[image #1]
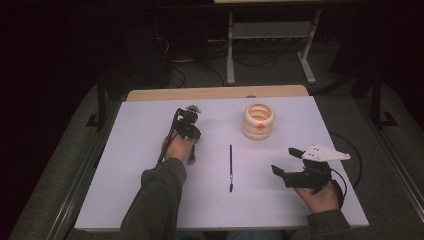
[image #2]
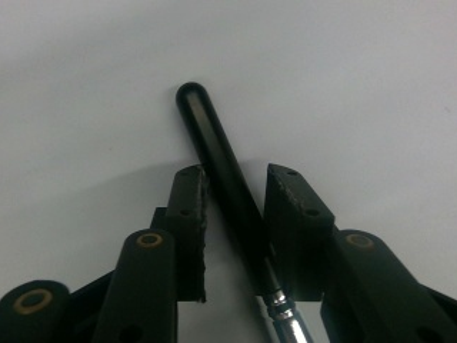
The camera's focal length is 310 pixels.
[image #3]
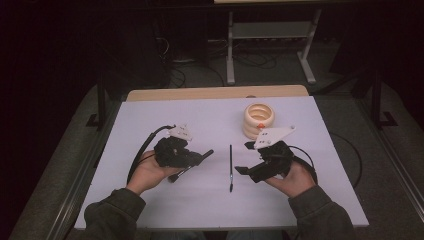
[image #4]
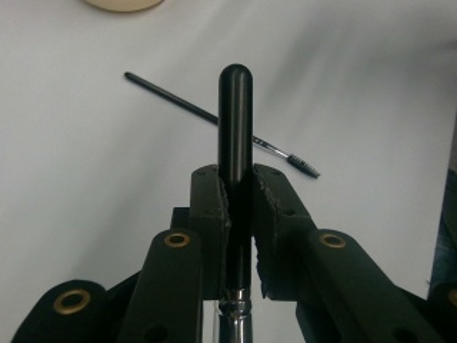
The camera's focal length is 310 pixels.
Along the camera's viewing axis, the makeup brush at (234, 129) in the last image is 0.09 m out.
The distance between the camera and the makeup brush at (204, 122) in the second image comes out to 0.11 m.
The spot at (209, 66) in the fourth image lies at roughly 0.26 m from the camera.
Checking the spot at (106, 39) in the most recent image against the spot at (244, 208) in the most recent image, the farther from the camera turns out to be the spot at (106, 39) in the most recent image.
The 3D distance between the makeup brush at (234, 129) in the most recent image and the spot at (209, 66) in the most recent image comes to 0.19 m.
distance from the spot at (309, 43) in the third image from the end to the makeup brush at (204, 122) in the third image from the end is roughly 0.05 m
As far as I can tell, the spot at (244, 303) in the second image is 0.11 m from the camera.
